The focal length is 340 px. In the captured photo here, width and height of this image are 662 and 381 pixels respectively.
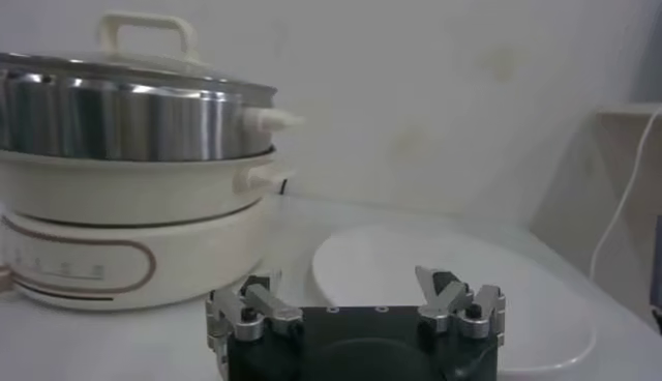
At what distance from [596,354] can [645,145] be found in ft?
1.481

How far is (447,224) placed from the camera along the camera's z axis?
2.248 feet

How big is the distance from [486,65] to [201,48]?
1.931ft

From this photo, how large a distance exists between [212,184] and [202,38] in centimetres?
52.9

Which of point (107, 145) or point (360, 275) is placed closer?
point (107, 145)

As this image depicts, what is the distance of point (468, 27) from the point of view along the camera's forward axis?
65.8 centimetres

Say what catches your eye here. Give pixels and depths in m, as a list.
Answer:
- empty white plate (383, 254): 0.495 m
- steamer (124, 129): 0.270 m

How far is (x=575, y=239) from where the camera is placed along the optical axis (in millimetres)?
735

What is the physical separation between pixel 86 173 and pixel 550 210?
0.809 metres

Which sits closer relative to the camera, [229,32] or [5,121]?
[5,121]

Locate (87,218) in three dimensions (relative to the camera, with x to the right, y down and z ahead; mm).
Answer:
(-209, 19, 286)

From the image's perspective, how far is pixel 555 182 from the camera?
713mm

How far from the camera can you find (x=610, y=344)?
35.1 centimetres

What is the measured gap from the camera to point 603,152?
2.229ft

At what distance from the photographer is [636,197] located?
2.132 feet

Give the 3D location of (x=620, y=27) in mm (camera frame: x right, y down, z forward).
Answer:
(538, -318, 634)

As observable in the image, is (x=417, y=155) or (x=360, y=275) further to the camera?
(x=417, y=155)

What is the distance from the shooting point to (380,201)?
0.753 metres
